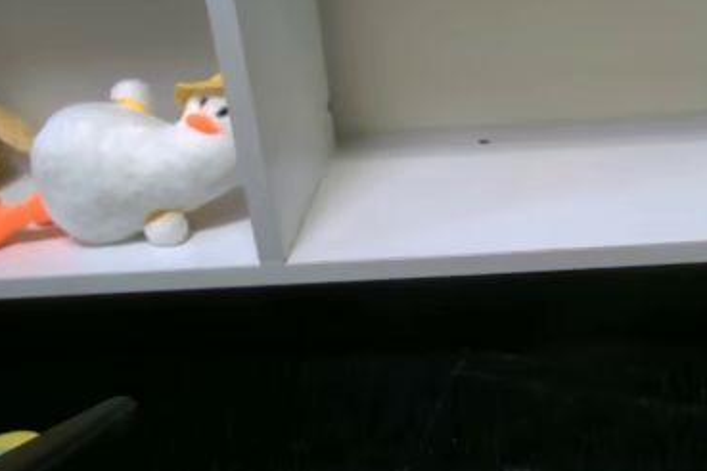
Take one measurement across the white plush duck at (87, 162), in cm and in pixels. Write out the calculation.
Physical size ≈ 7.3 cm
Endpoints: (84, 104), (93, 242)
Apparent size = √((93 − 84)² + (242 − 104)²) = 138 px
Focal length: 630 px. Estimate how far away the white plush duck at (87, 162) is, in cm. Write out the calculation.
Depth = focal length × physical size / apparent size = 630 × 7.3 / 138 = 33.3 cm
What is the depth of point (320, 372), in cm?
37.5
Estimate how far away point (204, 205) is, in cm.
36.7
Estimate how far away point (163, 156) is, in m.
0.32
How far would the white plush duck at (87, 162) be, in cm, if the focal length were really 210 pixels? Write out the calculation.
Depth = focal length × physical size / apparent size = 210 × 7.3 / 138 = 11.1 cm
